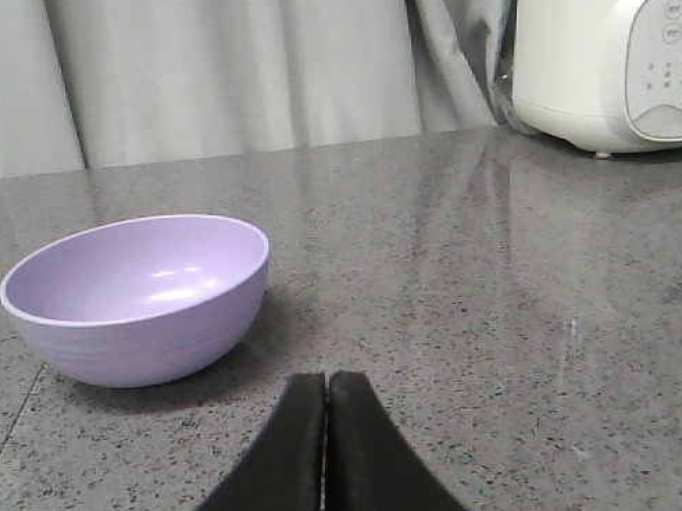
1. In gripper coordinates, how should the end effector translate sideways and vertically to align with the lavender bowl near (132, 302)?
11.2 cm to the left, then 10.1 cm down.
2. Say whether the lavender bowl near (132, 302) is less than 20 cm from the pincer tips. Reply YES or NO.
NO.
